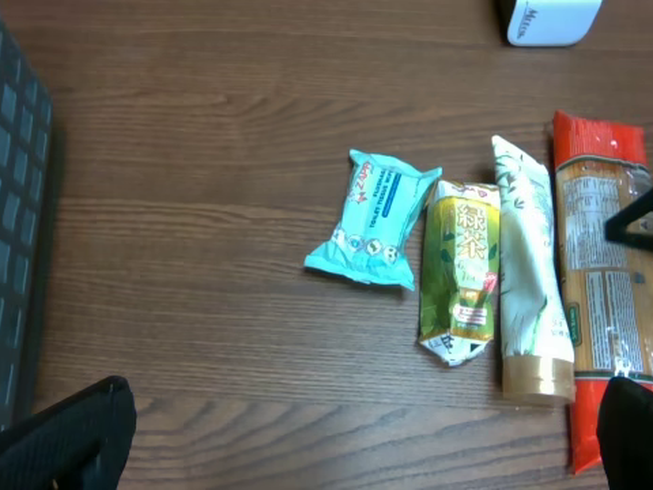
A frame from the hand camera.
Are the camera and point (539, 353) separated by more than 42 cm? Nope
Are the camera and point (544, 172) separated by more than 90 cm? Nope
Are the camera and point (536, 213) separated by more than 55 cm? Nope
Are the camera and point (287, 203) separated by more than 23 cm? Yep
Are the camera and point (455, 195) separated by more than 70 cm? Nope
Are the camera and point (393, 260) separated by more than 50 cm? Nope
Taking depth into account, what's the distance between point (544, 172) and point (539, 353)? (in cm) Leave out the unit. 17
